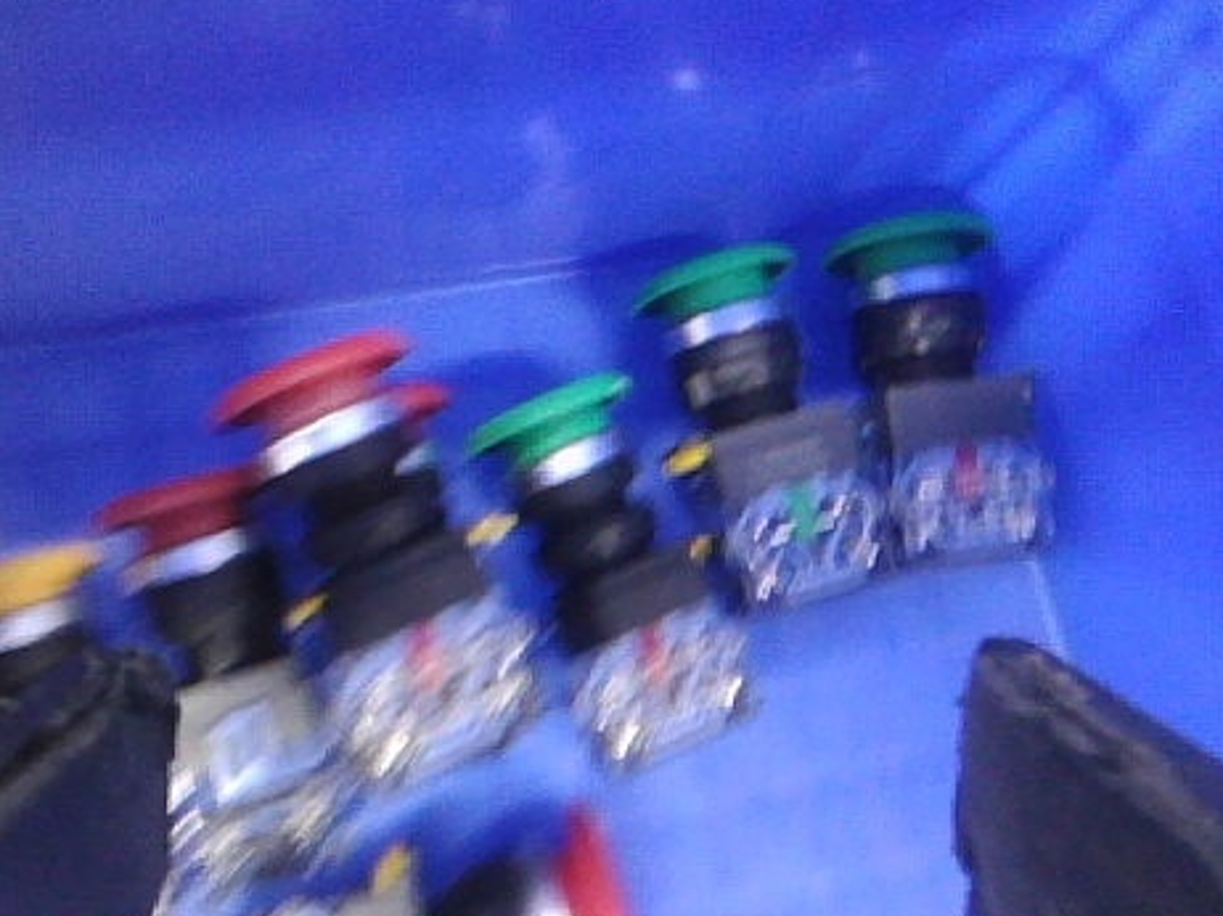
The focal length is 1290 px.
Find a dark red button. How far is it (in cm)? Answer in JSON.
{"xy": [332, 377], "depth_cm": 23.1}
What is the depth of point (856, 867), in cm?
28.6
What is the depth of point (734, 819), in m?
0.284
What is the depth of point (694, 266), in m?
0.278
